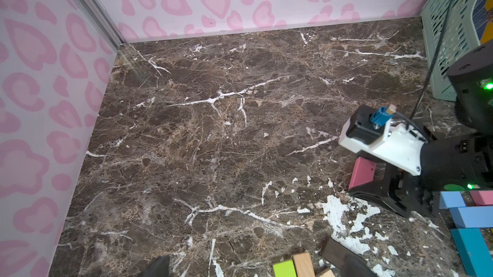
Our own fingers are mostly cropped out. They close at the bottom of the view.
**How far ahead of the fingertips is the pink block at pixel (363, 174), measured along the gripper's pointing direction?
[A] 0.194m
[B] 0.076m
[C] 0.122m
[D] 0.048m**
A

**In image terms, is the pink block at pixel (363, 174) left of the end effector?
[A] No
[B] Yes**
A

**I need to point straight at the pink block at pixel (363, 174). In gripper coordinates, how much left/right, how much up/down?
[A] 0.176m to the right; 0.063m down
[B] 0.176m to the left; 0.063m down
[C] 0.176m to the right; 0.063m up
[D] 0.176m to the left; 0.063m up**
A

